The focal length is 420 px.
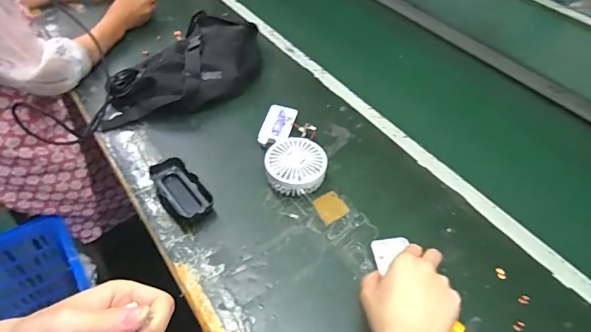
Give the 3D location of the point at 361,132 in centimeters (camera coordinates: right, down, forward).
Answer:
(11.2, -5.7, 70.6)

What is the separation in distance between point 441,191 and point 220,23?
0.496 m

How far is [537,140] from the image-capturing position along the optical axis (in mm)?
773

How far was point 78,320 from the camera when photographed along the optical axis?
27.7 cm

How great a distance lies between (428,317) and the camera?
1.278ft

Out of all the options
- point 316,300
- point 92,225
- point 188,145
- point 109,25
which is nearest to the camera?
point 316,300

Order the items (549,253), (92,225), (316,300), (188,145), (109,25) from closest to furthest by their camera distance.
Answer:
(316,300) → (549,253) → (188,145) → (109,25) → (92,225)

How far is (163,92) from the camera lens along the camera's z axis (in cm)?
70.7

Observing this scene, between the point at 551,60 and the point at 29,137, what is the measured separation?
3.906 feet

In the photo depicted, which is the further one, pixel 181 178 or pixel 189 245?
pixel 181 178

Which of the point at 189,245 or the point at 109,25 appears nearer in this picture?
the point at 189,245

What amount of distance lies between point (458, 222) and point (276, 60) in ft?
1.535

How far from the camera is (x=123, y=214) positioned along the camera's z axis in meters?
1.038

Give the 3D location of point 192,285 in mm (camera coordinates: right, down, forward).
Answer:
(-127, 148, 513)

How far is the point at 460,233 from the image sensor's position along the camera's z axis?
1.890 feet

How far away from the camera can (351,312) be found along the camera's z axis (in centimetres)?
49.9

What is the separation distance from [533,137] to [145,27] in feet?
2.652

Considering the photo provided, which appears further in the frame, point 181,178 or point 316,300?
point 181,178

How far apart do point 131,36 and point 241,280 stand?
589 millimetres

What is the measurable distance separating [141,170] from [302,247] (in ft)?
1.052

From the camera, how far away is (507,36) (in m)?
1.113

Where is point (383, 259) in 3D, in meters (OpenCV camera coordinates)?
(0.106, 0.114, 0.505)

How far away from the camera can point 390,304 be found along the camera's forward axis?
39.8cm
